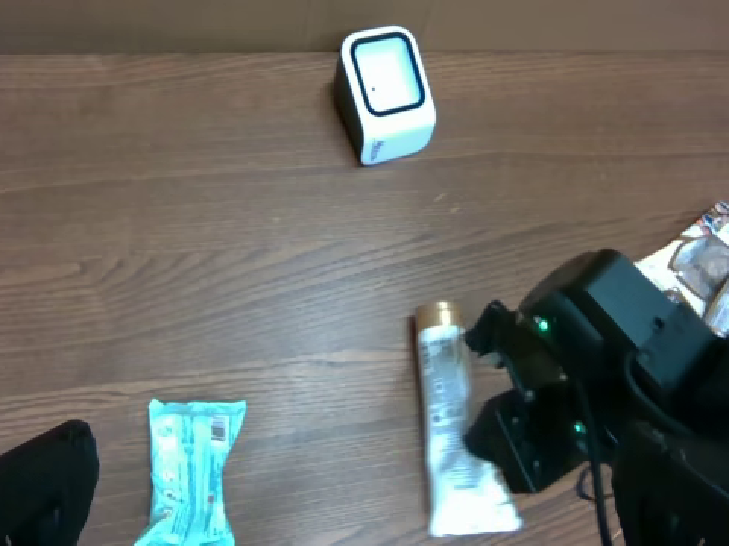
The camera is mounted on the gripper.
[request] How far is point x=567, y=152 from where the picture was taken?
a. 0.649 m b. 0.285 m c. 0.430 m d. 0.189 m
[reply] a
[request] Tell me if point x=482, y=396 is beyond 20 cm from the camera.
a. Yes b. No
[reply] a
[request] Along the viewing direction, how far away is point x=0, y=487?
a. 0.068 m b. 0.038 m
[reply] a
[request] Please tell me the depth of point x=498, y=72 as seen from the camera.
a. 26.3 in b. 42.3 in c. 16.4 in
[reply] a
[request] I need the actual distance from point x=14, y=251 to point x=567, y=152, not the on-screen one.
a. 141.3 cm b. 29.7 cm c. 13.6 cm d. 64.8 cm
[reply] d
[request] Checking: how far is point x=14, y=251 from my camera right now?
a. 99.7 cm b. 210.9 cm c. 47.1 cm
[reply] c
